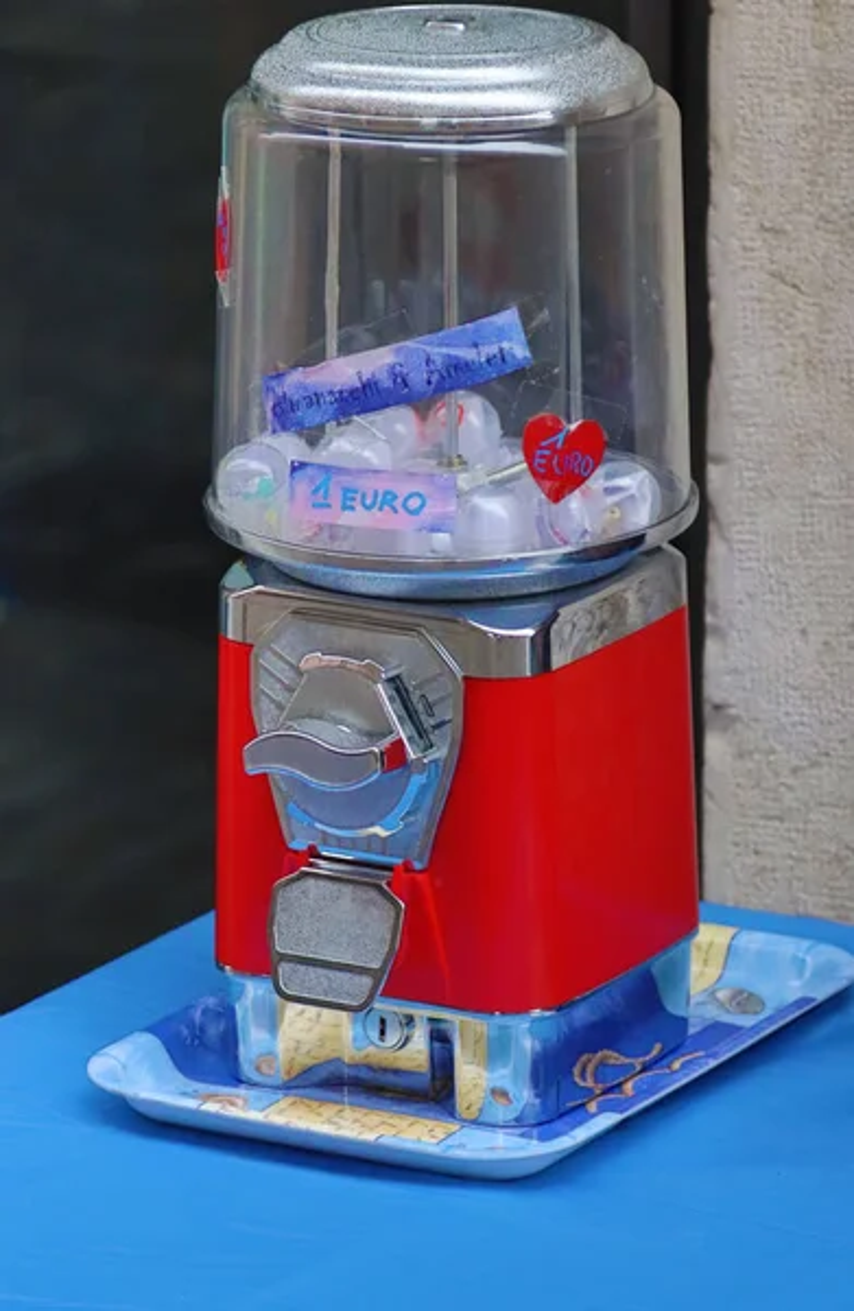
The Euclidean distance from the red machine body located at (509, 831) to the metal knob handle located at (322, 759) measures 0.08 meters.
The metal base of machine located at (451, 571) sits 1.53 meters from the camera.
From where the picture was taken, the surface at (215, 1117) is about 1.57 meters away.
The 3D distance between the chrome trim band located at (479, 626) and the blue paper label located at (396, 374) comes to 0.11 meters.
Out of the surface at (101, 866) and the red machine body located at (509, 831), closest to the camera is the red machine body located at (509, 831).
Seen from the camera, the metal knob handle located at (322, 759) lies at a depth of 1.52 meters.
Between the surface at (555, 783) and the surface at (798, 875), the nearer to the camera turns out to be the surface at (555, 783).
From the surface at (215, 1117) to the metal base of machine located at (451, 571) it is 0.25 meters.
